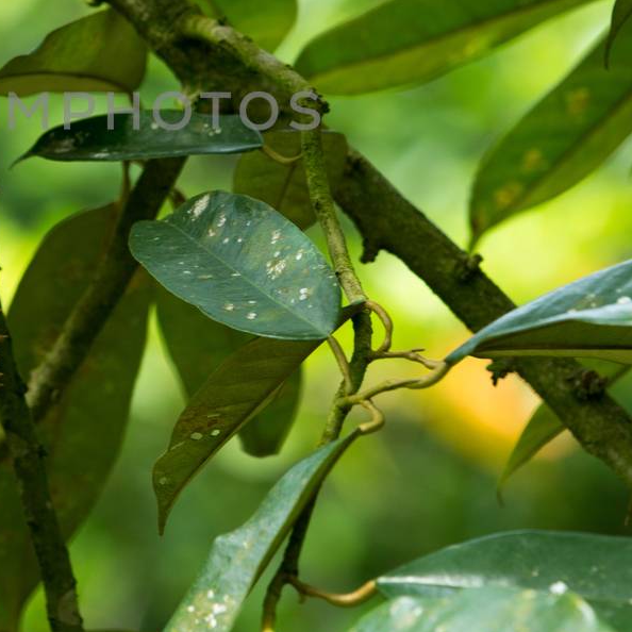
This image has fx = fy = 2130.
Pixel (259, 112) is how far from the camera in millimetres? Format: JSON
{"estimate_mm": 833}

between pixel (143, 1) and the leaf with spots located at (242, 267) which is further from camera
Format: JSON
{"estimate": "pixel (143, 1)"}

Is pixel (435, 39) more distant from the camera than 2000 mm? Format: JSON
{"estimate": false}

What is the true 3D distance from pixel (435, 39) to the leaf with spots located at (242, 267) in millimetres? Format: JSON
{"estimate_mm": 358}

